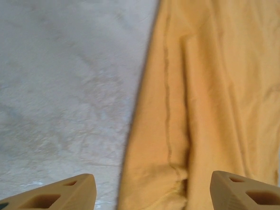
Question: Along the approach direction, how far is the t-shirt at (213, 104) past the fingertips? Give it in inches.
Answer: 7.8 inches

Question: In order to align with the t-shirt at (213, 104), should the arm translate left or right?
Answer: right

